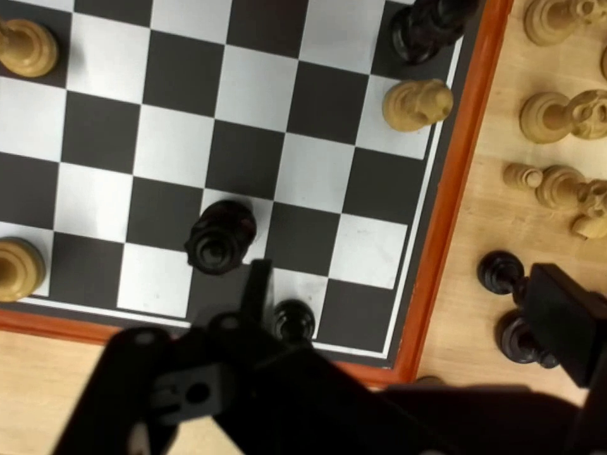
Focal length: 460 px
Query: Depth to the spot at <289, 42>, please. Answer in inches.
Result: Looks like 9.8 inches.
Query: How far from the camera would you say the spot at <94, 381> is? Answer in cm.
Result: Depth: 9.3 centimeters.
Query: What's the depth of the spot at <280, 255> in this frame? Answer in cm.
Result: It's roughly 27.4 centimeters from the lens.
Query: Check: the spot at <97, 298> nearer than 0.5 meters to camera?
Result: Yes
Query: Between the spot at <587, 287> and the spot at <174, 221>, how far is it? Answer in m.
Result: Just about 0.267 meters.
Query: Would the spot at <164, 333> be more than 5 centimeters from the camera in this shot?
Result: Yes
